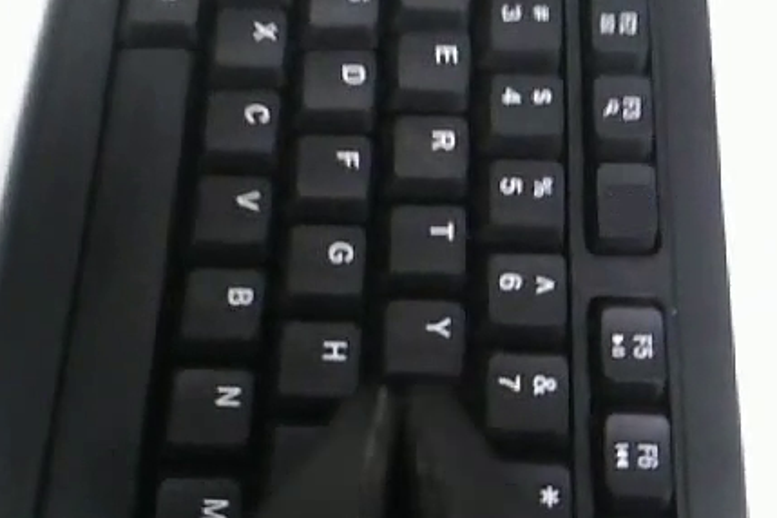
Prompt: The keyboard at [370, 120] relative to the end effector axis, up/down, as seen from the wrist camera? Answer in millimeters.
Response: 34 up

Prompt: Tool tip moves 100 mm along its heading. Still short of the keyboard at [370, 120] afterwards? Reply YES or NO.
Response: NO.

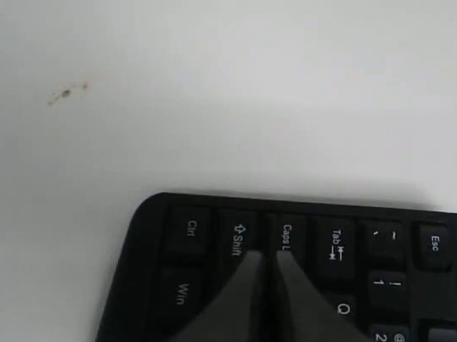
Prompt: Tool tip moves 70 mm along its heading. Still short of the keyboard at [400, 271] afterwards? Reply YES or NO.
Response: NO.

